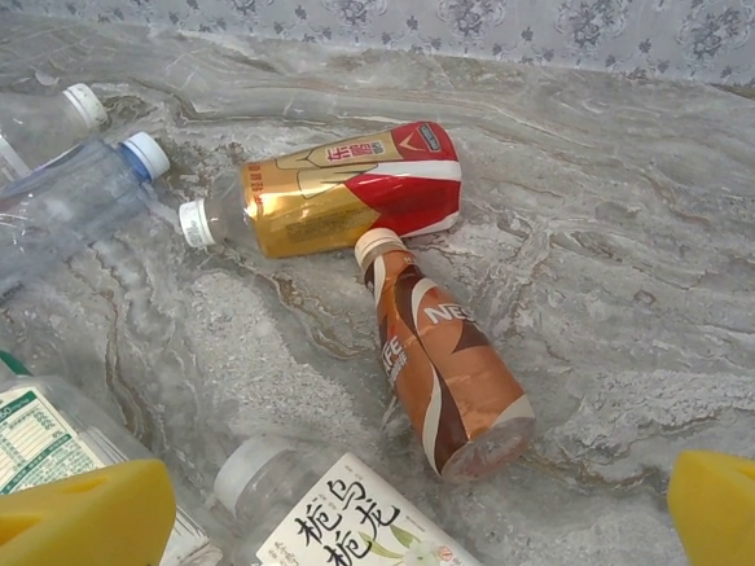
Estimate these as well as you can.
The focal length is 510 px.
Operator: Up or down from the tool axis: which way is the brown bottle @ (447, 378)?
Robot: Shift down.
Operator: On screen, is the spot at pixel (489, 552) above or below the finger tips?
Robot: The spot at pixel (489, 552) appears below the finger tips in the shot.
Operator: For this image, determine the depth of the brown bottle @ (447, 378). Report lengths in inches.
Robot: I'd say 9.6 inches.
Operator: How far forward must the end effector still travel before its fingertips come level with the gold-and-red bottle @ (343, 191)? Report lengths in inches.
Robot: Looks like 9.5 inches.
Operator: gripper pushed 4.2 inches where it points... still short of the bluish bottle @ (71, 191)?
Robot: Yep
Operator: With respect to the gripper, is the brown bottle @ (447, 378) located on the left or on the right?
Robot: From what I can see, right.
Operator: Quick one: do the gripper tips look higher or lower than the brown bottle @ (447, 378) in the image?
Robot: In the image, the gripper tips appear lower than the brown bottle @ (447, 378).
